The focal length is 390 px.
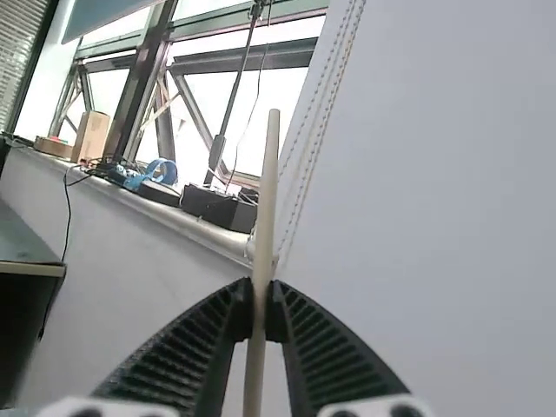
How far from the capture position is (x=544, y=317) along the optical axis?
13.04 inches

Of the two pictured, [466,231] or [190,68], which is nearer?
[466,231]

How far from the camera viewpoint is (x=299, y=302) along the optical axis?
0.110m

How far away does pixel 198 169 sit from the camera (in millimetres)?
1044

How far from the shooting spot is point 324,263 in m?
0.481

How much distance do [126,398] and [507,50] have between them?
0.455m

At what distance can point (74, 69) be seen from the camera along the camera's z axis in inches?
68.13

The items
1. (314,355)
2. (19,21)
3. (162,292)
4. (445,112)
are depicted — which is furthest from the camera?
(19,21)

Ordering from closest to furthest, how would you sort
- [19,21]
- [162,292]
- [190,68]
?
[162,292]
[190,68]
[19,21]

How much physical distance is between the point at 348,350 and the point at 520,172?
0.349m

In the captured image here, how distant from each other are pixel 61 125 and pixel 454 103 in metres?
1.758

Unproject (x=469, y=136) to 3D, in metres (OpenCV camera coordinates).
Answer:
(0.187, -0.074, 0.404)

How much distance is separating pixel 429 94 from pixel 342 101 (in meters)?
0.116

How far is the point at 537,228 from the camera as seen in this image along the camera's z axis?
1.143ft

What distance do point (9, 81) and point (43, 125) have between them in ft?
0.731

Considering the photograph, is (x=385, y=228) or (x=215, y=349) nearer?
(x=215, y=349)

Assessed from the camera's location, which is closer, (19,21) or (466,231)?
(466,231)

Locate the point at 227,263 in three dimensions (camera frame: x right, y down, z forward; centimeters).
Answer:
(-8.9, 8.0, 57.8)

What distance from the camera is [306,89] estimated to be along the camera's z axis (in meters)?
0.561

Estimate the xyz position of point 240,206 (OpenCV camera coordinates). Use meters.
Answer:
(-0.074, -0.005, 0.619)

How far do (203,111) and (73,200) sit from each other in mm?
406

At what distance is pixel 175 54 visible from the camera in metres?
1.224

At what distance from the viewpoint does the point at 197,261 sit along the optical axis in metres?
0.622
